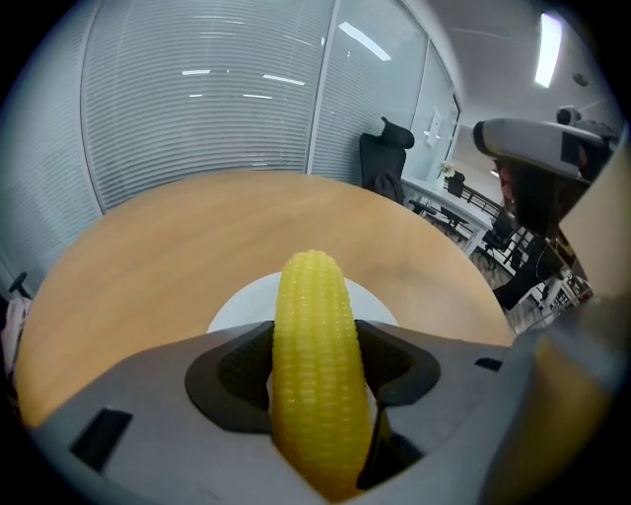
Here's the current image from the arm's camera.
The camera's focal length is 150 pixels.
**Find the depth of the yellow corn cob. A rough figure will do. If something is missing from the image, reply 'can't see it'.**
Around 7 centimeters

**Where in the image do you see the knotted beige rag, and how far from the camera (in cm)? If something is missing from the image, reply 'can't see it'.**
can't see it

